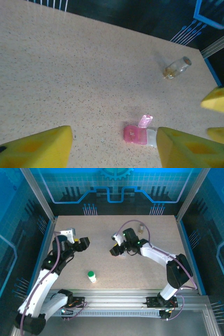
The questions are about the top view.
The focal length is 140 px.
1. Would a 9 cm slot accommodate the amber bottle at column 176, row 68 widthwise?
Yes.
